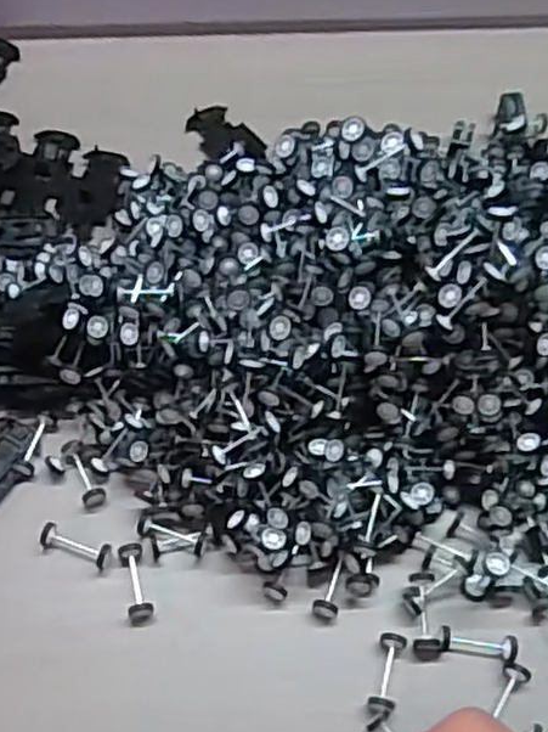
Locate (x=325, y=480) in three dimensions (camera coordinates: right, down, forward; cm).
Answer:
(2.1, 4.8, 34.0)

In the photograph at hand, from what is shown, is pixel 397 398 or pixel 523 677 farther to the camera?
pixel 397 398

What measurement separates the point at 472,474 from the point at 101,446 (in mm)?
164

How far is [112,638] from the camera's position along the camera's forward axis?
31.8cm

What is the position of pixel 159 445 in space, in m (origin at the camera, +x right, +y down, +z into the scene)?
(-0.049, 0.035, 0.349)

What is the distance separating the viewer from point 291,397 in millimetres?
350

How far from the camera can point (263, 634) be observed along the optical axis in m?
0.33

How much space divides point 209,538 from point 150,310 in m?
0.10

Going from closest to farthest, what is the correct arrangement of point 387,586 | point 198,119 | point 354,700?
point 354,700 → point 387,586 → point 198,119

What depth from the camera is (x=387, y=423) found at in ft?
1.17

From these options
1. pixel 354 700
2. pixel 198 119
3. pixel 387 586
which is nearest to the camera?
pixel 354 700

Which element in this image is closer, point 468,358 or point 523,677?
point 523,677

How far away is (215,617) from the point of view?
12.96 inches

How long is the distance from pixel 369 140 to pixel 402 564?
0.18m

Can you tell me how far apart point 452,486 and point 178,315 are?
5.61 inches

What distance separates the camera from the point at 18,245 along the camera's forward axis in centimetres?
41.5

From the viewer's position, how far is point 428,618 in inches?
13.42

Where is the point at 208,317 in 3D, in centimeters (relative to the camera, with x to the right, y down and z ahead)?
(-2.8, -2.0, 34.7)

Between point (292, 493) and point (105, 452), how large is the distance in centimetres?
8.6

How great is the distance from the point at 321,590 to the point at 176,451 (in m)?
0.09

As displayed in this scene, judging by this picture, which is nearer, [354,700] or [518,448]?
[354,700]

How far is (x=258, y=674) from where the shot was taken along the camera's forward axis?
31.9 centimetres

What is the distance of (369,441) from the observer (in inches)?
14.21
